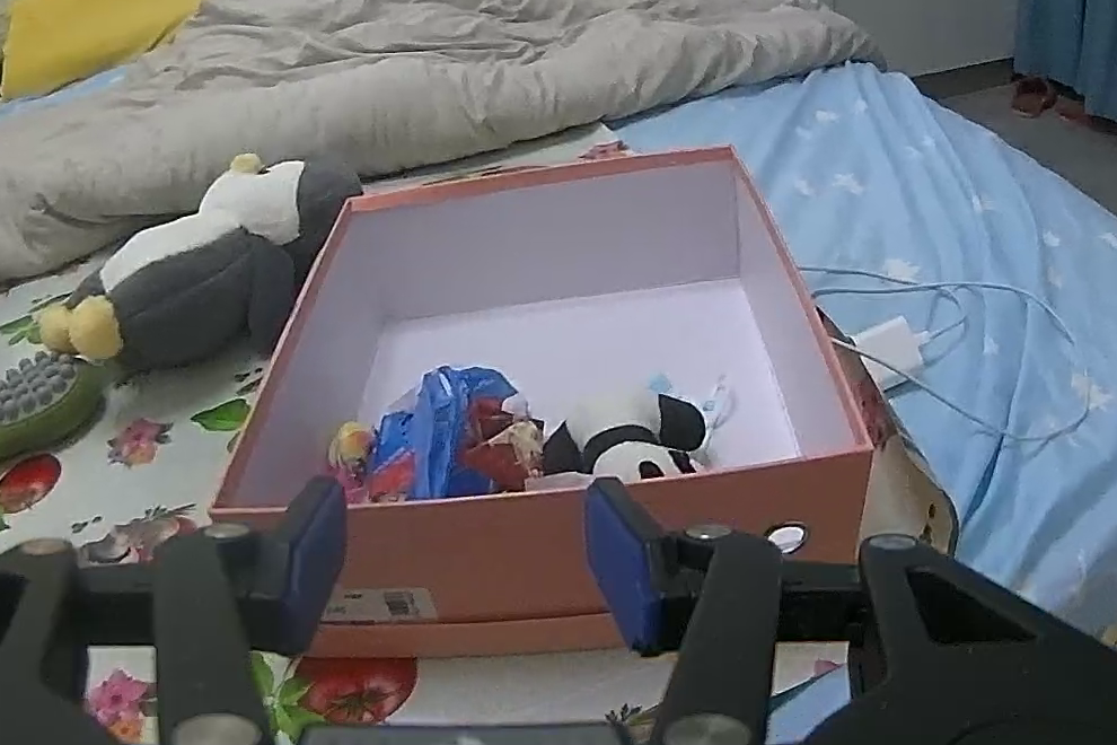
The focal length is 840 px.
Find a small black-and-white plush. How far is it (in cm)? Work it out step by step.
Location: (630, 435)
Edge pixels: (550, 435), (704, 435)
Apparent size = 704 - 550 = 154 px
True size ≈ 9.2 cm
Distance from the camera = focal length × true size / apparent size = 840 × 9.2 / 154 = 50.2 cm
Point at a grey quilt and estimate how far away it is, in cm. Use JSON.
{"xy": [379, 63], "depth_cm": 98.5}
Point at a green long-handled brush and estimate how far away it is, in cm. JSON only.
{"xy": [46, 399], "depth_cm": 63.5}
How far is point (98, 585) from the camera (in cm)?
8.4
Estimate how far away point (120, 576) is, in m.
0.086
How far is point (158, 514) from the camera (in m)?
0.560
